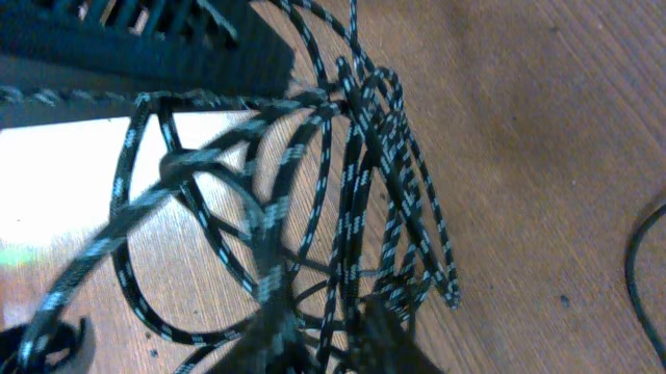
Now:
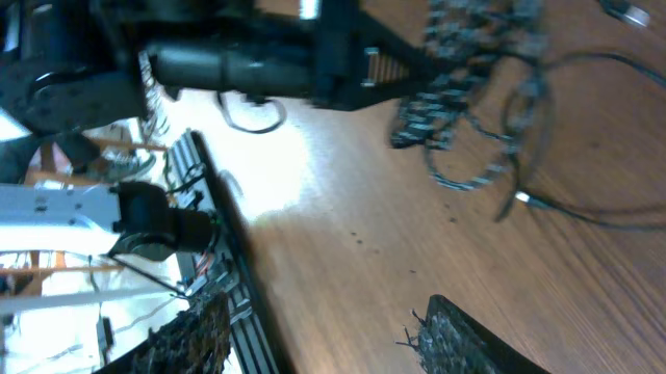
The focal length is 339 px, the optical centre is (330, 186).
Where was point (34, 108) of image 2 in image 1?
moved
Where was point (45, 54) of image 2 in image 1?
moved
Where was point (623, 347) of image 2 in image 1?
out of view
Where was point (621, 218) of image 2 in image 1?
out of view
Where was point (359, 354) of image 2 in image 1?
out of view
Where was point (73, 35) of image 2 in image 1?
moved
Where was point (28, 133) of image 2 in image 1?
moved
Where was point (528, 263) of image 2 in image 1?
out of view
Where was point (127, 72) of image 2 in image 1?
moved
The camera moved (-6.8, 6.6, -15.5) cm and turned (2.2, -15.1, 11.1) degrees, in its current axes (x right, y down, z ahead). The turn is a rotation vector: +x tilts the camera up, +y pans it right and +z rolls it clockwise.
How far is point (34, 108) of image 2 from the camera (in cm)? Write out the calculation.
Same point in image 1: it moved, so can't triangulate
Depth by eye ~ 19.2 cm
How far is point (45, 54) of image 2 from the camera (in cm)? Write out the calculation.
Same point in image 1: it moved, so can't triangulate
Depth by eye ~ 17.9 cm
